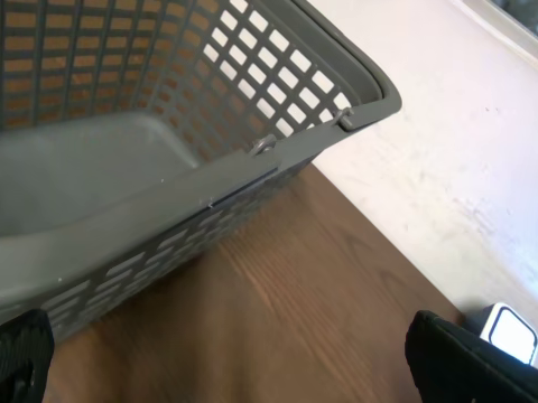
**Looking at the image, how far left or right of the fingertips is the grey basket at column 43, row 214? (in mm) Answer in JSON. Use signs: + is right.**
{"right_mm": -193}

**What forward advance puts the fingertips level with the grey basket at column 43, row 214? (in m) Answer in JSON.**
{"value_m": 0.257}

